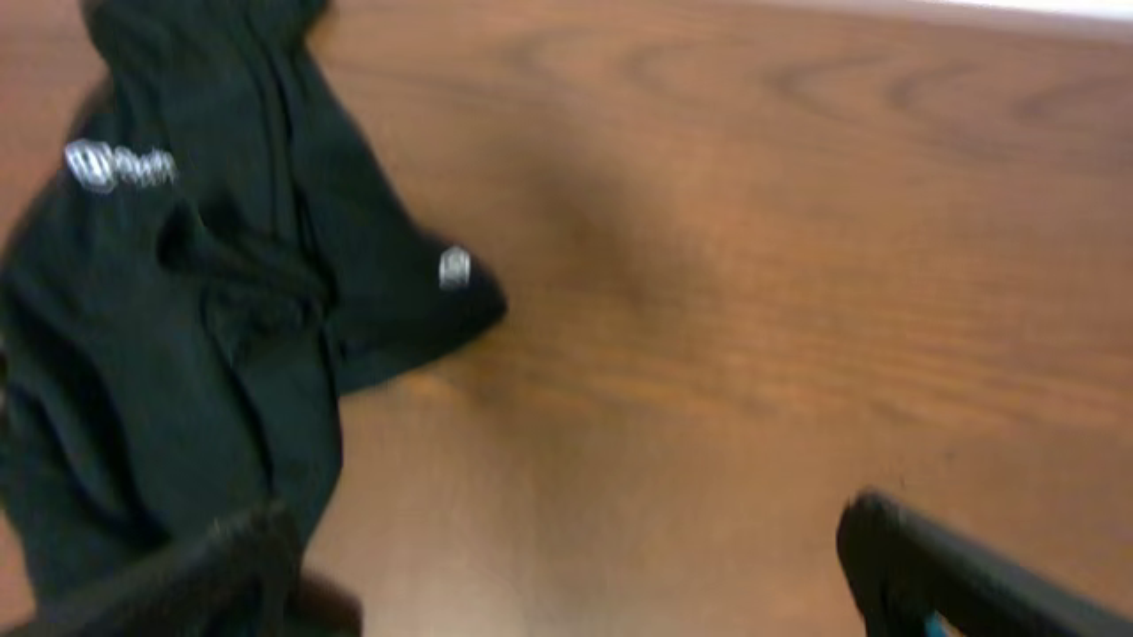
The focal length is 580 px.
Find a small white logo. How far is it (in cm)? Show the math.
Pixel: (100, 165)
Edges: (68, 163), (175, 177)
Span in pixels = √((175 - 68)² + (177 - 163)²) = 108 px
True span ≈ 6.4 cm
Depth = focal length × true span / span in pixels = 580 × 6.4 / 108 = 34.4 cm
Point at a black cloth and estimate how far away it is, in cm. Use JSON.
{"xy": [231, 285], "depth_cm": 31.0}
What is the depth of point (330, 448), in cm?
30.7
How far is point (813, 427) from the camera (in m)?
0.345
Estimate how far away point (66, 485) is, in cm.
27.4
